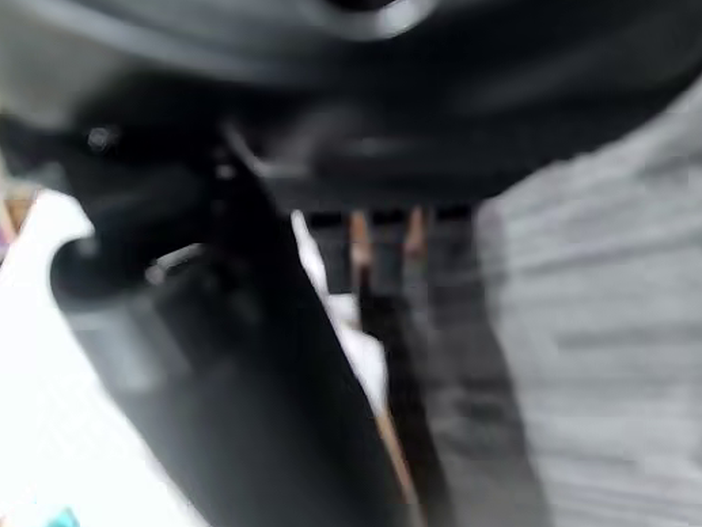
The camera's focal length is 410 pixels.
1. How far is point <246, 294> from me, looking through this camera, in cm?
7.9 cm
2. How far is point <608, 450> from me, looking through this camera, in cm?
70.4 cm
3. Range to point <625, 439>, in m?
0.677 m
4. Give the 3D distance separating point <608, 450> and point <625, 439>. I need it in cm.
4.3 cm
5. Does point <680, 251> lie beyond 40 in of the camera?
no
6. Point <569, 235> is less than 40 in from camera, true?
yes
